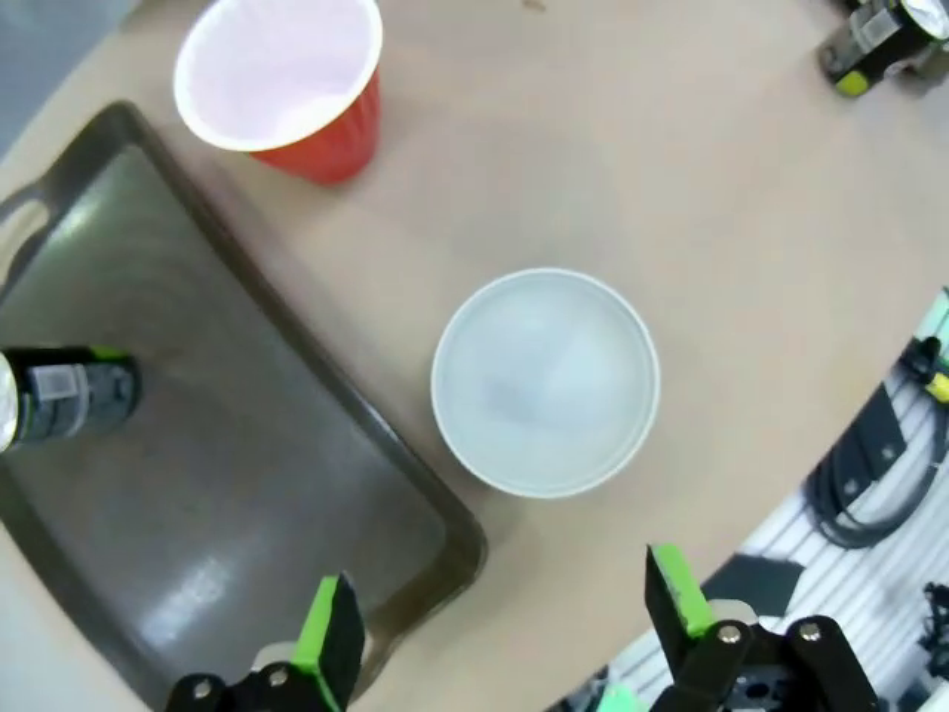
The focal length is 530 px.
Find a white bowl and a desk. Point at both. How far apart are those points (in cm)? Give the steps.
White bowl: at (544, 381), depth: about 29.6 cm
Desk: at (712, 223), depth: about 29.7 cm
Gap across the image: about 14.3 cm
Depth gap = 29.7 - 29.6 = 0.1 cm
Straight-line distance = sqrt(gap across the image^2 + depth gap^2) = sqrt(14.3^2 + 0.1^2) = 14.3 cm
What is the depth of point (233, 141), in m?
0.183
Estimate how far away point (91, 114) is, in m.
0.265
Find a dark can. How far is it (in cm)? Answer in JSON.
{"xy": [67, 399], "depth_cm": 21.6}
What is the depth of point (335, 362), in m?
0.287
